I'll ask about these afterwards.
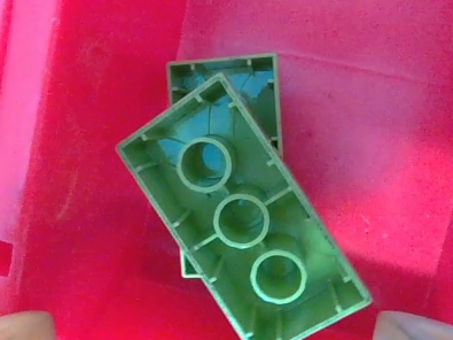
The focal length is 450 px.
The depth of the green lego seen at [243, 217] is 4.6 in.
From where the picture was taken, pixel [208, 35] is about 5.9 in away.
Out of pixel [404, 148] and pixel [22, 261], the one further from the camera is pixel [404, 148].
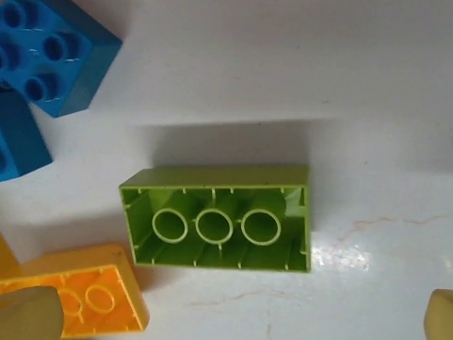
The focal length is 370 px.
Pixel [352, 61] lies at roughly 4.7 in from the camera.
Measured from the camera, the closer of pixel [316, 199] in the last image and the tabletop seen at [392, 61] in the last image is the tabletop seen at [392, 61] in the last image.
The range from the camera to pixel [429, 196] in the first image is 5.8 in.
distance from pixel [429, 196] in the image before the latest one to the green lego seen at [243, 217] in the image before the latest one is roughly 2.7 in
